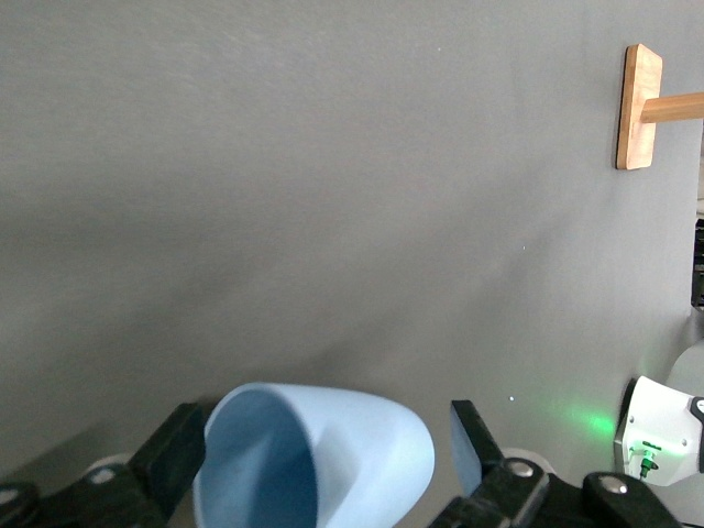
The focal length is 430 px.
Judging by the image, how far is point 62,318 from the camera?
14.9 centimetres

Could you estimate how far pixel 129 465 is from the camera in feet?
0.378

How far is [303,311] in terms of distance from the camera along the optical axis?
22.5 cm

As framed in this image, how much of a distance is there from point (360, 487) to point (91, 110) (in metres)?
0.170

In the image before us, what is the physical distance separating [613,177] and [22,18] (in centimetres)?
62.4

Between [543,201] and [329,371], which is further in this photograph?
[543,201]

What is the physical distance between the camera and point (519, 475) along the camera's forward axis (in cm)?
10.2

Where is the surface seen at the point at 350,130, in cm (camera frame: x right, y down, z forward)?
(-0.3, -7.6, 23.4)

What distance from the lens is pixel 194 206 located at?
178mm

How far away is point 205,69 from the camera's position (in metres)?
0.175

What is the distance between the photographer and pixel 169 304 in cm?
17.5

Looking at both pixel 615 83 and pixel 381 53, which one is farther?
pixel 615 83

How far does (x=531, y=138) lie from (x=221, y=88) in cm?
30.5

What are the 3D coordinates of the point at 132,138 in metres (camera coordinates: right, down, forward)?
(-0.084, -0.049, 0.159)

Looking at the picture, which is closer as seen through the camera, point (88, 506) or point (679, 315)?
point (88, 506)

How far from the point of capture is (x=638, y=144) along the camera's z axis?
581mm

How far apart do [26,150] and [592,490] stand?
18.9 cm

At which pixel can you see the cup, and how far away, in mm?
[331, 458], 161 mm
